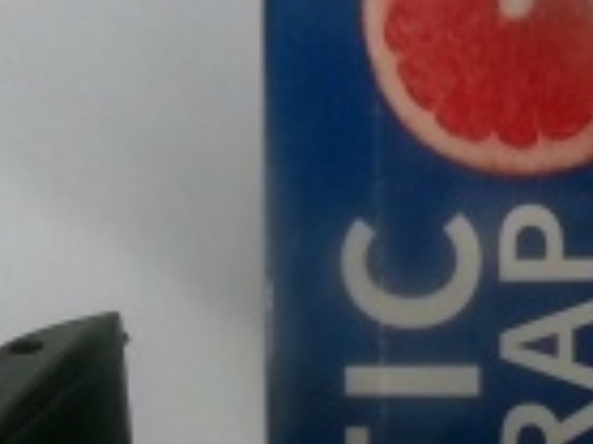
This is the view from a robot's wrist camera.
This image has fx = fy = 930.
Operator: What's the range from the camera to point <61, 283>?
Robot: Looking through the camera, point <61, 283> is about 0.158 metres away.
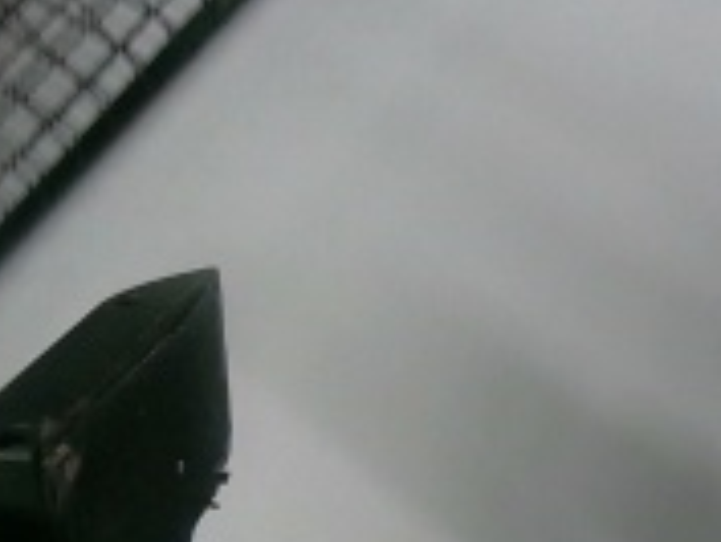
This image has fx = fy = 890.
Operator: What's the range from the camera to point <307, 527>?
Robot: Looking through the camera, point <307, 527> is about 0.187 metres away.
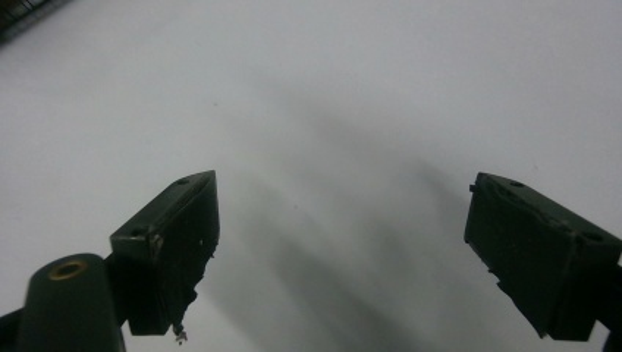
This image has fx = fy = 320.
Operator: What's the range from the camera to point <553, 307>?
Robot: Looking through the camera, point <553, 307> is about 0.066 metres away.
